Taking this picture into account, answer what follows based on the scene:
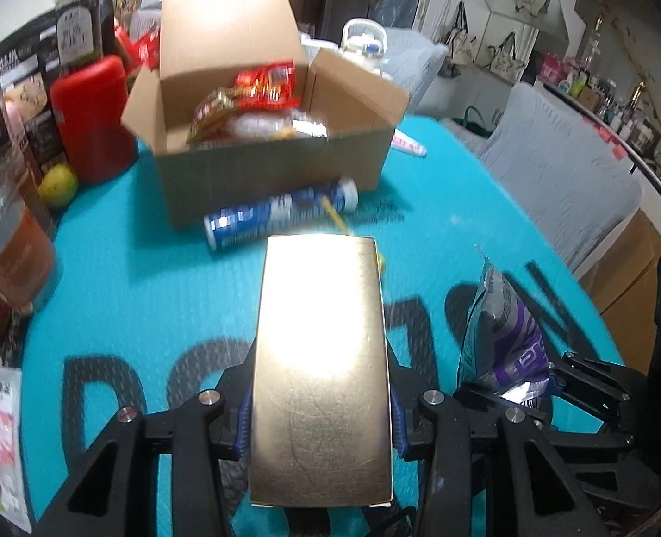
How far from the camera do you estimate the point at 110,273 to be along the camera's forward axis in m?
0.196

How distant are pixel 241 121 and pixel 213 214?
153 millimetres

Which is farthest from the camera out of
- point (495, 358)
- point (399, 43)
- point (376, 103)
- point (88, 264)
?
point (399, 43)

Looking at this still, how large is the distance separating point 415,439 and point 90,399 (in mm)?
210

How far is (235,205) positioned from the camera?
0.246 meters

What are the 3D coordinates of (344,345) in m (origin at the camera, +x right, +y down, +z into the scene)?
(0.005, 0.026, 0.093)

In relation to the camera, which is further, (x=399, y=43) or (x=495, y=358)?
(x=399, y=43)

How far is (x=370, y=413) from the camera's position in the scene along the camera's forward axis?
0.081 m

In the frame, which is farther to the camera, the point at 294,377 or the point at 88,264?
the point at 88,264

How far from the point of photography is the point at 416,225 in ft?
0.985

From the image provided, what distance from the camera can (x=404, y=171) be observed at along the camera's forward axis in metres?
0.367

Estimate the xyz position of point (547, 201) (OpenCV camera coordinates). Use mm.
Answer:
(515, -158, 513)

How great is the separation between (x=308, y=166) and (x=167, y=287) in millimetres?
161

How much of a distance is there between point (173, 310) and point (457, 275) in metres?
0.258

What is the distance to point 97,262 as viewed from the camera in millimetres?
199

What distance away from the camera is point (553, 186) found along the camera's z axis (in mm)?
500

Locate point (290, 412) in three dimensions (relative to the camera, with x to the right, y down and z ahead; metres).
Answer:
(-0.012, 0.045, 0.080)

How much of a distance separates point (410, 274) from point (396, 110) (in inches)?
6.73

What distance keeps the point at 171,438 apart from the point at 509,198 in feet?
1.569

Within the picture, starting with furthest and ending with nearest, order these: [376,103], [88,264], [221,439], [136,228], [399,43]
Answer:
1. [399,43]
2. [376,103]
3. [136,228]
4. [88,264]
5. [221,439]

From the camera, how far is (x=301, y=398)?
8.2cm

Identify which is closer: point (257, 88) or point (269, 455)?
point (269, 455)

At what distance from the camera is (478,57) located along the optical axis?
1559mm
